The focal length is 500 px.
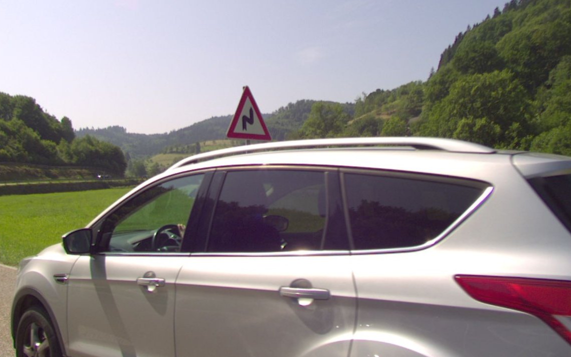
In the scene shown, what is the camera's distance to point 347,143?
7.09 ft

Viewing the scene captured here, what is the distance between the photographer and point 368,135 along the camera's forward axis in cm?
213

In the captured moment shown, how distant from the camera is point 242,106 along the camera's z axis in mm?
6727

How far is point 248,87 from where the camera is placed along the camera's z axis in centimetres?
686

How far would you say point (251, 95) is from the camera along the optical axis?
6905 mm

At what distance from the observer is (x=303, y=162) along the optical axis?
2.27 metres

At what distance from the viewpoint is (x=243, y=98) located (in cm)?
678

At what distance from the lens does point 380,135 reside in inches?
82.3
